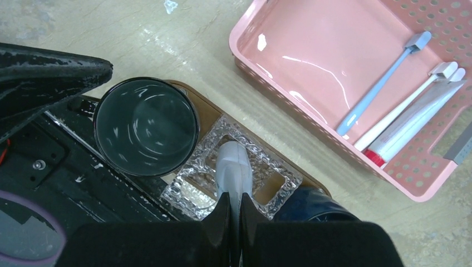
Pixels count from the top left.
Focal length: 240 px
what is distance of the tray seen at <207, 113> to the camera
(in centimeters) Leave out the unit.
30.3
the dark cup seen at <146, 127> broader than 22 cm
nope
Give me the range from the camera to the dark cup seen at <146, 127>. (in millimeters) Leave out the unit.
287
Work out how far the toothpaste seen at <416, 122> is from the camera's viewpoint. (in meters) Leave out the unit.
0.317
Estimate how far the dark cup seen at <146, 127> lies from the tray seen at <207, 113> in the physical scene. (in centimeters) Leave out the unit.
7.6
